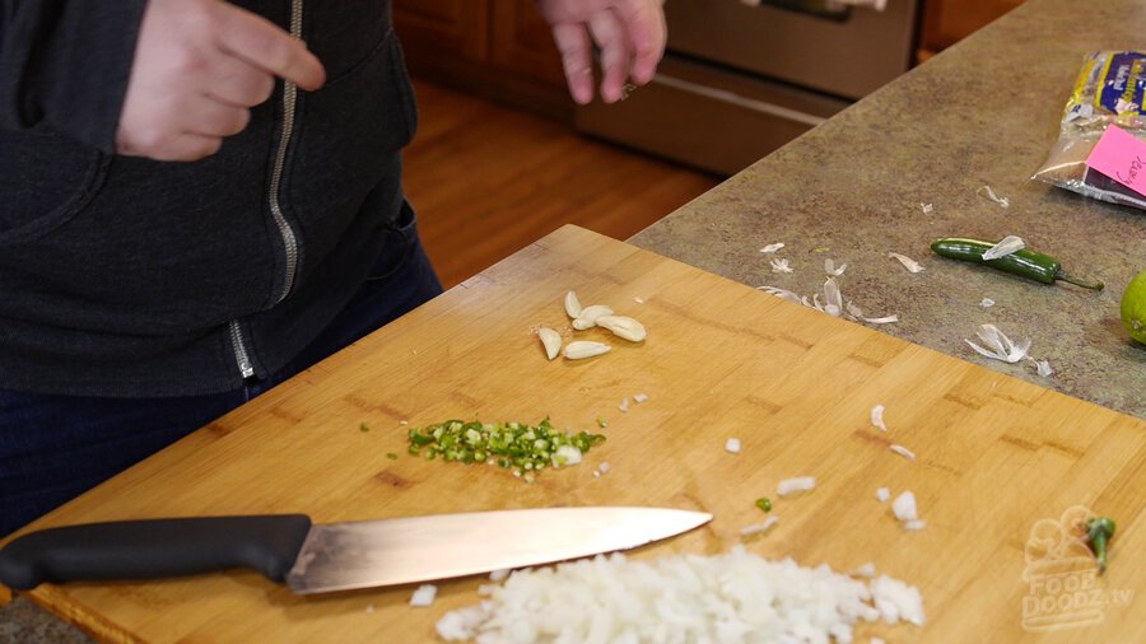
Who's closer to the camera, the whole green serrano pepper at <1010, 261> or the stainless steel knife blade at <470, 545>?
Answer: The stainless steel knife blade
How much length does the stainless steel knife blade at <470, 545> have?
Answer: 0.195 m
What's the physical length of the whole green serrano pepper at <1010, 261>?
Answer: 0.100 m
